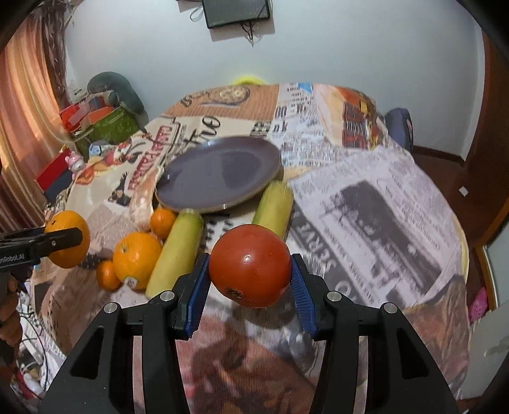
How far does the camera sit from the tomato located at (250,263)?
9.6cm from the camera.

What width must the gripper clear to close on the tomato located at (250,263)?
Something like 4.6cm.

